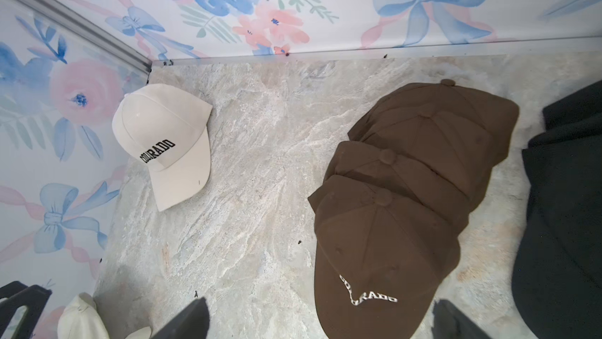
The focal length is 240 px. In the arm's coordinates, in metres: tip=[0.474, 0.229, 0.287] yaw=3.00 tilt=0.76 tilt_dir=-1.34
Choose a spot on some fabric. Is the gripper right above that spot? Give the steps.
Fabric: at (598, 253)
Going straight down, the gripper lands at: (374, 270)
Offset right in the picture ≈ 0.204 m
Offset up in the picture ≈ 0.015 m
Picture right, in the arm's axes = (cos(yaw), sin(yaw)) = (cos(3.00), sin(3.00)) = (-0.990, 0.141)
Picture up, in the arm's axes = (-sin(yaw), cos(yaw)) = (-0.141, -0.990)
Move = offset right × picture right + offset up × picture up = 0.204 × (-0.990, 0.141) + 0.015 × (-0.141, -0.990) = (-0.204, 0.014) m
New position = tip + move = (0.474, 0.229) + (-0.204, 0.014) = (0.270, 0.243) m
Length of the move = √((-0.204)² + 0.014²) = 0.204 m
Lined up (within 0.02 m)? 0.204 ≥ 0.02, so no
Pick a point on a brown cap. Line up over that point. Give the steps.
Brown cap: at (387, 249)
Going straight down, the gripper lands at: (374, 270)
Offset right in the picture ≈ 0.012 m
Offset up in the picture ≈ 0.019 m
Picture right, in the arm's axes = (cos(yaw), sin(yaw)) = (cos(3.00), sin(3.00)) = (-0.990, 0.141)
Picture up, in the arm's axes = (-sin(yaw), cos(yaw)) = (-0.141, -0.990)
Move = offset right × picture right + offset up × picture up = 0.012 × (-0.990, 0.141) + 0.019 × (-0.141, -0.990) = (-0.015, -0.017) m
New position = tip + move = (0.474, 0.229) + (-0.015, -0.017) = (0.459, 0.212) m
Length of the move = √((-0.015)² + (-0.017)²) = 0.023 m
Lined up before the move (within 0.02 m)? 0.023 ≥ 0.02, so no
